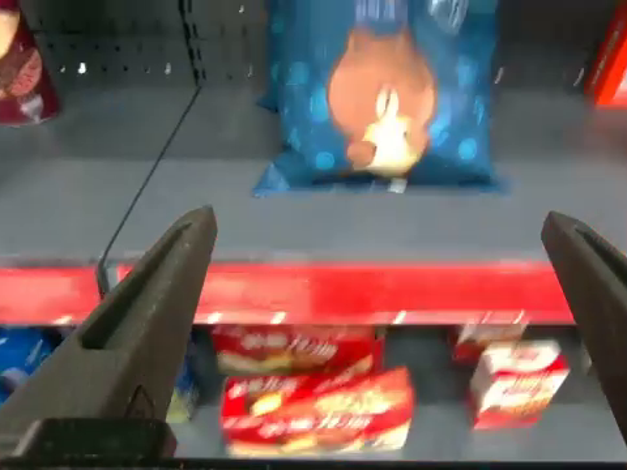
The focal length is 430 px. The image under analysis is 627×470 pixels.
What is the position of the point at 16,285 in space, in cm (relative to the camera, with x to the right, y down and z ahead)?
(-20.2, 3.4, 31.0)

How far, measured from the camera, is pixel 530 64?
50.7 cm

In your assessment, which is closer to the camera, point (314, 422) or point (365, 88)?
point (365, 88)

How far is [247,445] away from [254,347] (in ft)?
0.387

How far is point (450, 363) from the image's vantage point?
612 millimetres

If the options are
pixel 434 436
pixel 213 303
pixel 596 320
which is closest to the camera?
pixel 596 320

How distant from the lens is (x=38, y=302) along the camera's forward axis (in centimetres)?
31.4

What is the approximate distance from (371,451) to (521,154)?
0.402 metres

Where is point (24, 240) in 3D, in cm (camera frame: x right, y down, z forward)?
(-20.8, 0.4, 32.6)

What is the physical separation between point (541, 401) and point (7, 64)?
0.680 m

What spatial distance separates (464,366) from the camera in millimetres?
610

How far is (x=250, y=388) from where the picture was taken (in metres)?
0.511

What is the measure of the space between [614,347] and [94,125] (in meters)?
0.473

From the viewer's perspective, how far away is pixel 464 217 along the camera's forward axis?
0.320m

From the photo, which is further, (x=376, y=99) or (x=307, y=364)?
(x=307, y=364)

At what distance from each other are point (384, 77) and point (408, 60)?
0.078 ft

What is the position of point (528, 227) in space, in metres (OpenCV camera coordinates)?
(0.161, -0.005, 0.306)

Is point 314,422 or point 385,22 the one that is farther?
point 314,422

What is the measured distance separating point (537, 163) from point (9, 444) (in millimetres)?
402

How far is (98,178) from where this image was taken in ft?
1.247

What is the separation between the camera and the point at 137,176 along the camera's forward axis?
1.243 ft

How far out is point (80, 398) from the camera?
69 millimetres

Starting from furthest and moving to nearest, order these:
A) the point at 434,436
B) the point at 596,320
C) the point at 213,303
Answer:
the point at 434,436, the point at 213,303, the point at 596,320
